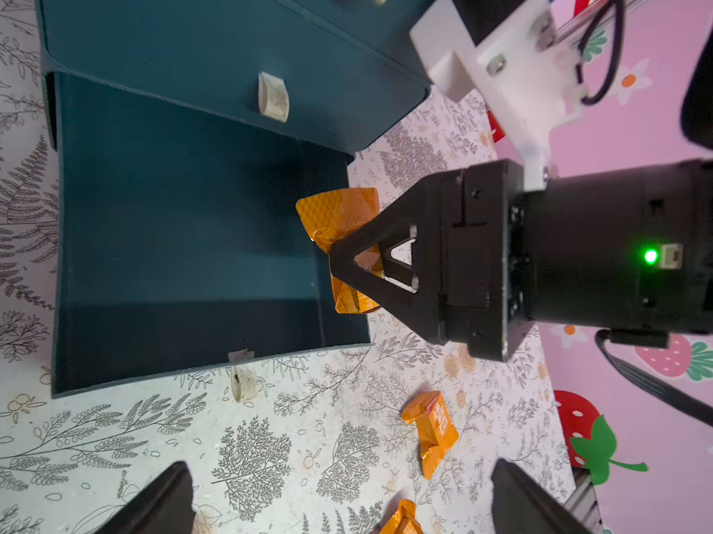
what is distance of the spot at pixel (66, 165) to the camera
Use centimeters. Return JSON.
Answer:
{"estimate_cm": 19.6}
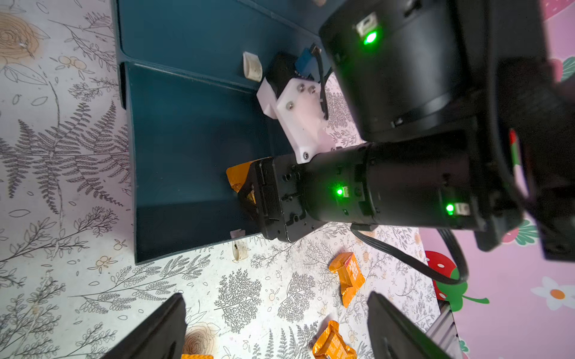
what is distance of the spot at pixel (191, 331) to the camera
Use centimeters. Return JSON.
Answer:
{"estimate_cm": 20.0}
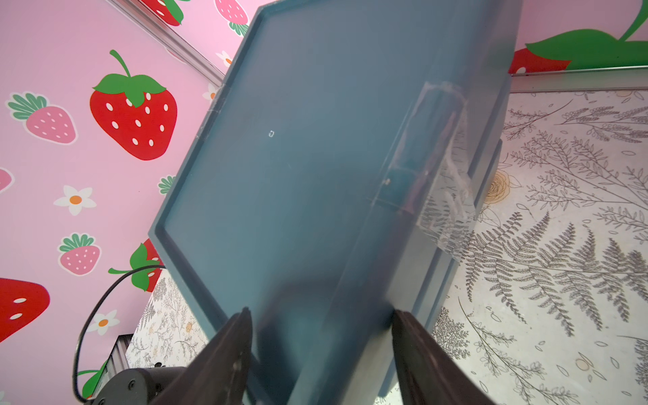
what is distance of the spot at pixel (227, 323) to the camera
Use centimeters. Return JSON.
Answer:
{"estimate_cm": 8.4}
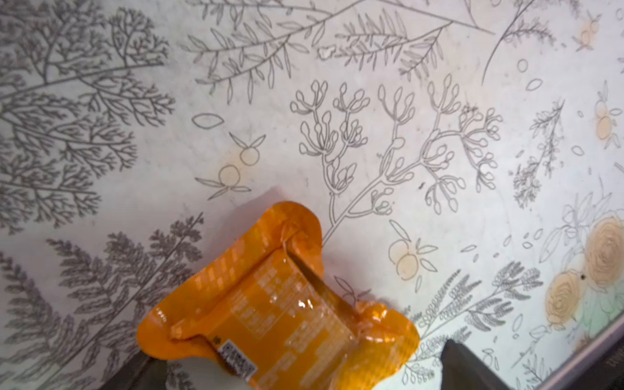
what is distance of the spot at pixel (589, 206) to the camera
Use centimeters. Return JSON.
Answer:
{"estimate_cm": 16.5}
